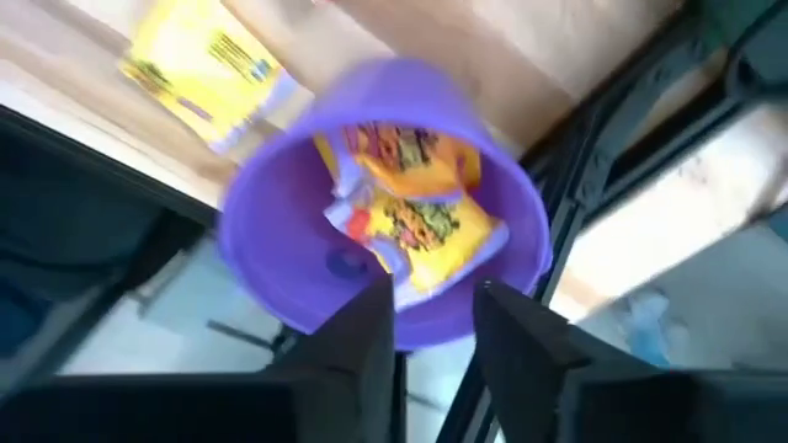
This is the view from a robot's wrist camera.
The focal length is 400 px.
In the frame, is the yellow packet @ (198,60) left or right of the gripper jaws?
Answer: left
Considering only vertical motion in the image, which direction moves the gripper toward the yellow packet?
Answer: up
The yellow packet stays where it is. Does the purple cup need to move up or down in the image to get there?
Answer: up
